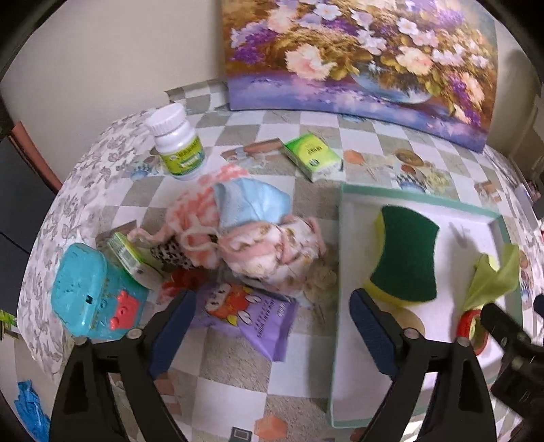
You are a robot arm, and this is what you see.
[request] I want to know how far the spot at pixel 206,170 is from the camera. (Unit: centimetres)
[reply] 28.2
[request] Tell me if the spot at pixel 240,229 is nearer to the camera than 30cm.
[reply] yes
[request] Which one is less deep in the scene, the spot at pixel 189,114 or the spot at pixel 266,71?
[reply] spot at pixel 266,71
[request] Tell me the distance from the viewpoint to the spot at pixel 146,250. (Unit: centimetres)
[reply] 19.1
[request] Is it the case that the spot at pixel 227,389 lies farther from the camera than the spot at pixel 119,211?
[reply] no
